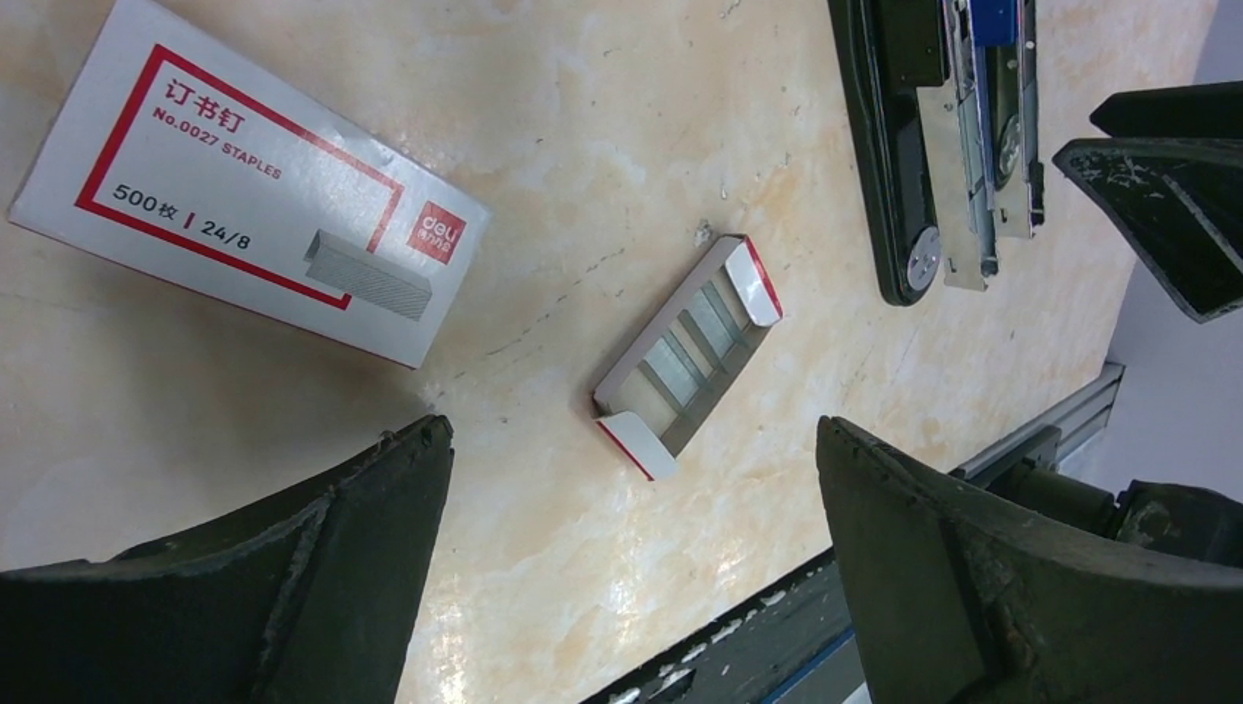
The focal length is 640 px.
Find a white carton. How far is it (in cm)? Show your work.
Position in the image: (204, 179)
Edges: (211, 296), (309, 99)
Span in pixels = √((309 - 211)² + (296 - 99)²) = 220 px
True span ≈ 3.7 cm
Distance = focal length × true span / span in pixels = 640 × 3.7 / 220 = 10.8 cm
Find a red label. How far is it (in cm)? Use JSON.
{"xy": [437, 228], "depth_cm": 13.0}
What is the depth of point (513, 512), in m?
0.179
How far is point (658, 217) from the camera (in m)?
0.183
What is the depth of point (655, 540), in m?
0.226
